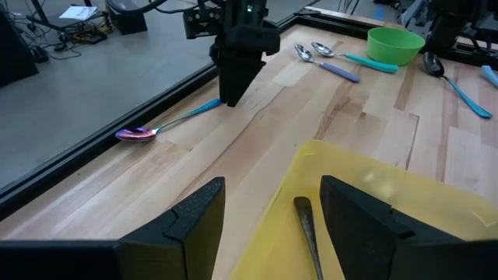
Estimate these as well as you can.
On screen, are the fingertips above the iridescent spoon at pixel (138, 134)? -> no
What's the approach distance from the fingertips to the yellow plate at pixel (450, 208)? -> 14.7 cm
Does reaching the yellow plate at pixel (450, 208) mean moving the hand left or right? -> right
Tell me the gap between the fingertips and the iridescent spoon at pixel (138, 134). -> 29.9 cm
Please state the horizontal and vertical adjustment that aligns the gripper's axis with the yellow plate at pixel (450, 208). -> right: 21.7 cm, then down: 11.4 cm
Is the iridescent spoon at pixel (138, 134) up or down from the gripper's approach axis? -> down
